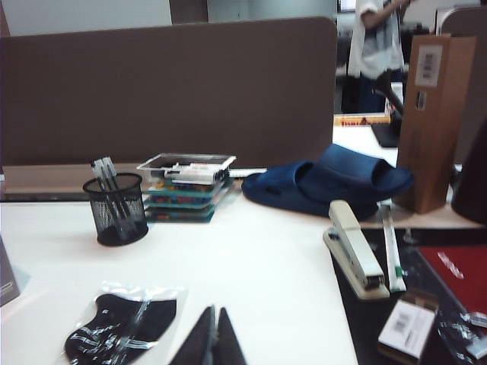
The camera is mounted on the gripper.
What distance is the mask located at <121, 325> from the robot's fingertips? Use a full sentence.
Measured from the fingertips, the mask located at <121, 325> is 14 inches away.
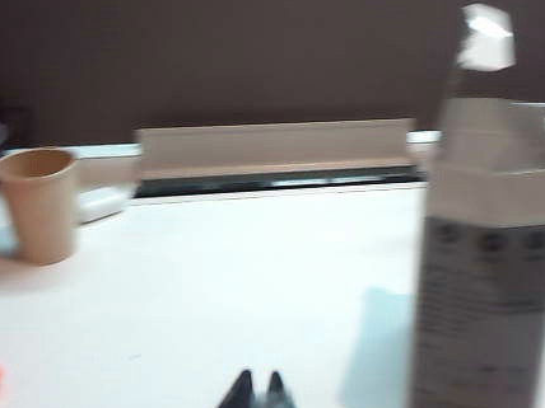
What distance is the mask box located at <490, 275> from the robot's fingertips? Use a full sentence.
Measured from the fingertips, the mask box located at <490, 275> is 9 inches away.
